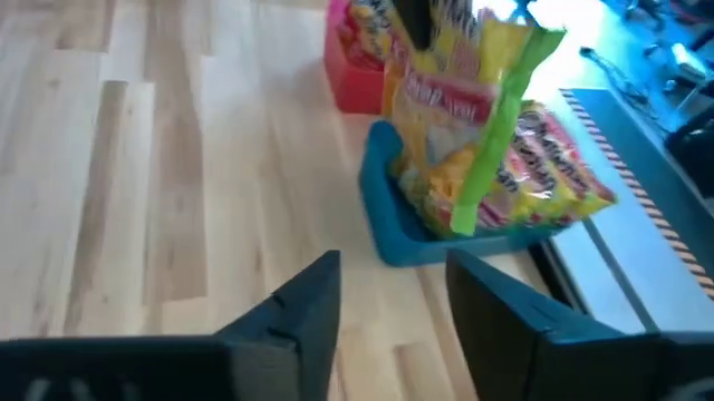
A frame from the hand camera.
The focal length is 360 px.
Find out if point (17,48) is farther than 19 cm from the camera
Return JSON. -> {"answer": true}
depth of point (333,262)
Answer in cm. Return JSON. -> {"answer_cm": 9.3}
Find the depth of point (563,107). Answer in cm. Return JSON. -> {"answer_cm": 223.2}
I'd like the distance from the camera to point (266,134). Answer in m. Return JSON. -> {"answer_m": 0.371}
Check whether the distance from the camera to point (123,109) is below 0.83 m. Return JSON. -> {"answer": true}
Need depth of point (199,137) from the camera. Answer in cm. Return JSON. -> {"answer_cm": 34.5}
